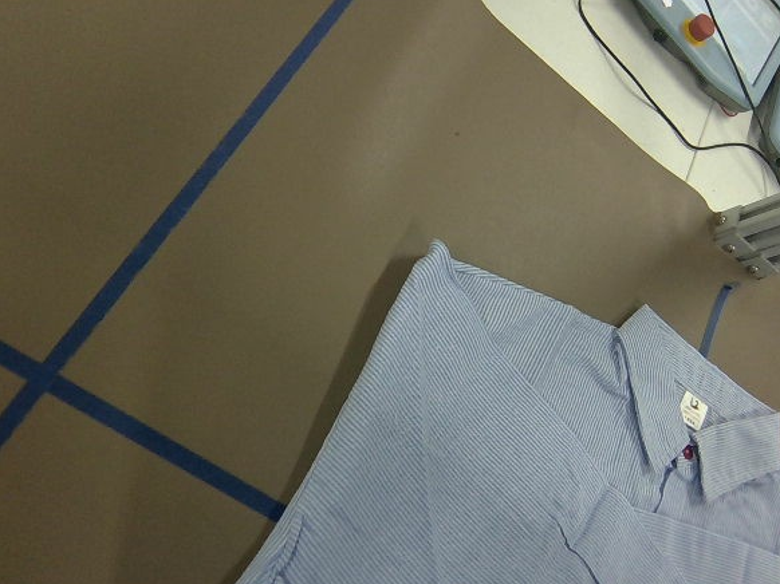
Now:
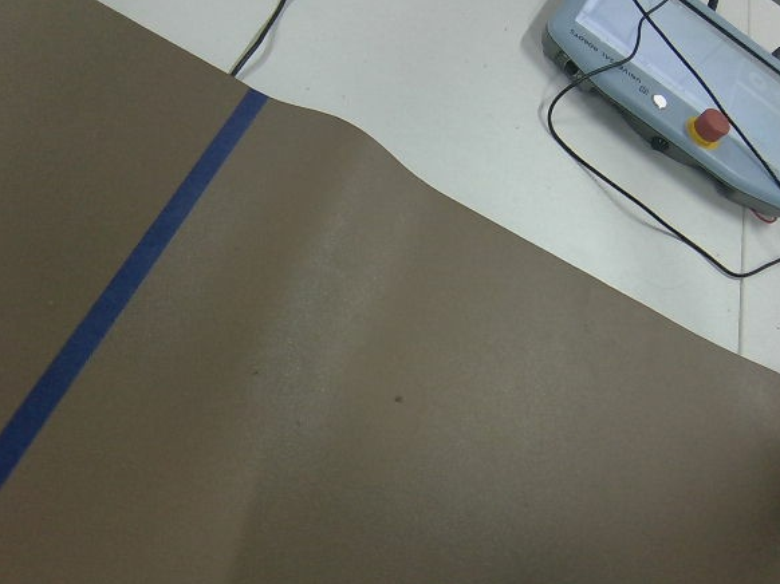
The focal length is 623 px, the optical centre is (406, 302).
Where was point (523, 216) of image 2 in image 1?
hidden
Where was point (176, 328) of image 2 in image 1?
[343, 63]
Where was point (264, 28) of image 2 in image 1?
out of view
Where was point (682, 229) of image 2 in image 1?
[661, 105]
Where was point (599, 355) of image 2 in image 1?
[578, 145]
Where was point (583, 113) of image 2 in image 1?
[607, 0]
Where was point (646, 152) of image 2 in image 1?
[649, 41]
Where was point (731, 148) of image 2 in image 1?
[712, 48]
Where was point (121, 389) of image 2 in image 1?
[315, 87]
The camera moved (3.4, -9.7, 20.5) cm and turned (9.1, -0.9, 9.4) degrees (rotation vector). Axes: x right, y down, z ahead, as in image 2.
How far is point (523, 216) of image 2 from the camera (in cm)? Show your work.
Match in image 1: hidden, so can't triangulate
Depth by eye ≈ 49.3 cm
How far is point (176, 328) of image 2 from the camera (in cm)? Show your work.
Match in image 1: (343, 63)
Lens distortion: small
Without the rotation = (343, 63) rotated by (-9.1, 0.9, -9.4) degrees = (327, 183)
Shift in x = 327 - 176 = 151 px
Pixels from centre = 327 - 406 = -79 px
Depth = (focal length × move right - pixels from centre × move ahead) / shift = (623 × 3.4 - (-79) × 20.5) / 151 = (2118.2 - (-1619.5)) / 151 = 3737.7 / 151 = 24.8 cm
